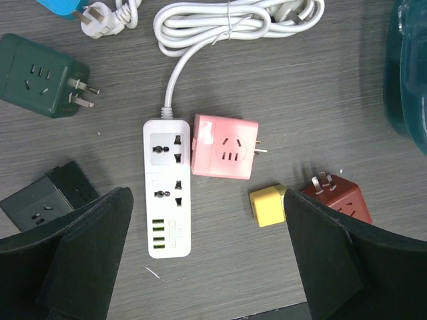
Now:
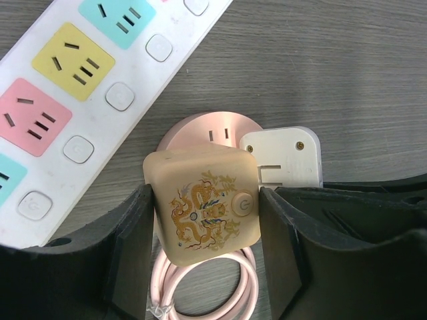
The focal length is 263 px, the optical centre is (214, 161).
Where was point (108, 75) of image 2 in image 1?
out of view
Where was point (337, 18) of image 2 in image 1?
out of view
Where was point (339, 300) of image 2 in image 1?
on the gripper
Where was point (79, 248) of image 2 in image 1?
on the gripper
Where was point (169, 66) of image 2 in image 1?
out of view
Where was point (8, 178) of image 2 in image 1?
out of view
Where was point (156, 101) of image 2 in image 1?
out of view
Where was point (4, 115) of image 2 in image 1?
out of view
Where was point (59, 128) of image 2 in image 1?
out of view
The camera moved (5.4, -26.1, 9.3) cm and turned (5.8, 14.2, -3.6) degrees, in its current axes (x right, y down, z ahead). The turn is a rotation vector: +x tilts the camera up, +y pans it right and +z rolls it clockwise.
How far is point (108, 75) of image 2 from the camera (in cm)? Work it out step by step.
Match in image 1: out of view, so can't triangulate
Estimated depth ≈ 16.2 cm
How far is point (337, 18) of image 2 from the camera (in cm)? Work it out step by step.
Match in image 1: out of view, so can't triangulate
Estimated depth ≈ 25.9 cm
